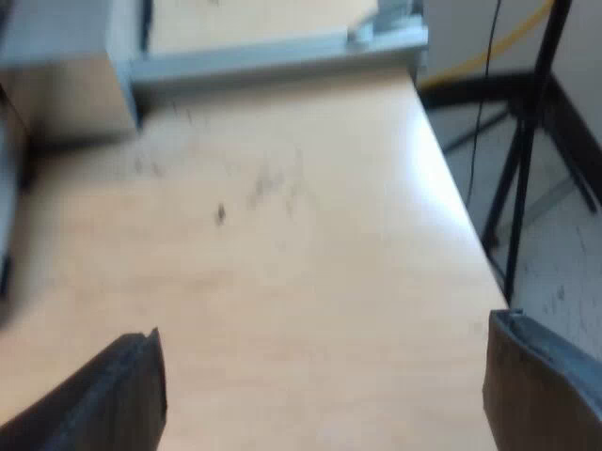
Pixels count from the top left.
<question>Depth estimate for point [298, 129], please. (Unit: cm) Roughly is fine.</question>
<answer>45</answer>
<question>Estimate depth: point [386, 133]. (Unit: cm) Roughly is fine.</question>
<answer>44</answer>
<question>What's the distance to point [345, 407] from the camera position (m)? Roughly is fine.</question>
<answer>0.30</answer>
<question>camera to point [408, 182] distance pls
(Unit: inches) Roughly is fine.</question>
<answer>16</answer>
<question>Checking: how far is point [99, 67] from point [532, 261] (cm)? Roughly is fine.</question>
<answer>111</answer>
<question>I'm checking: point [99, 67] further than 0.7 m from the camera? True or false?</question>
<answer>False.</answer>
